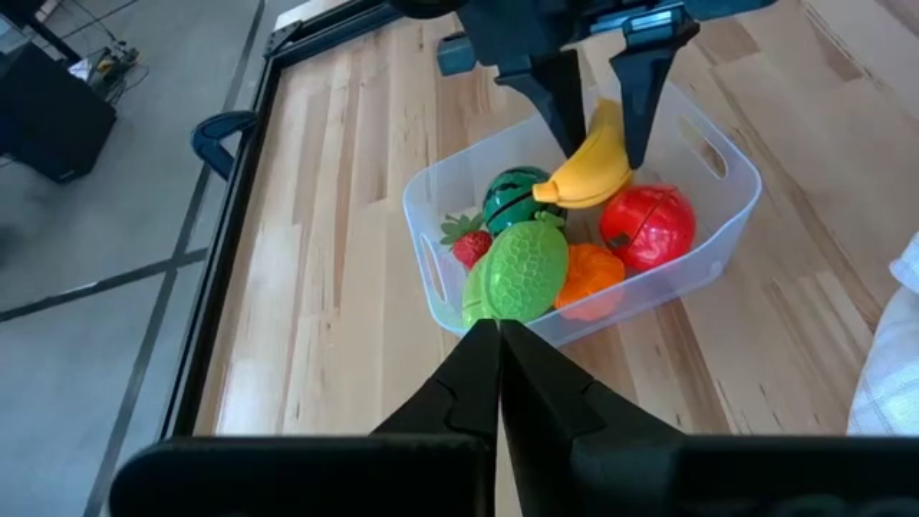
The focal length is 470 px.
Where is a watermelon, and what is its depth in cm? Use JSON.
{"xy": [511, 194], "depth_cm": 33.7}
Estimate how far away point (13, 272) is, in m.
2.674
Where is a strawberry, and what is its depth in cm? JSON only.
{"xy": [467, 240], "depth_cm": 36.0}
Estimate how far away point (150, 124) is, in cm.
300.4
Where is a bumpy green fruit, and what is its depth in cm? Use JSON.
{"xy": [519, 273], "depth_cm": 27.4}
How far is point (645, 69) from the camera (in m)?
0.243
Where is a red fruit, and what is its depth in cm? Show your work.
Pixel: (648, 227)
Edges: (605, 242), (691, 205)
Size in the image = √((691 - 605)² + (242 - 205)²) = 94 px
Real size ≈ 5.7 cm
Distance = focal length × real size / size in the image = 470 × 5.7 / 94 = 28.5 cm
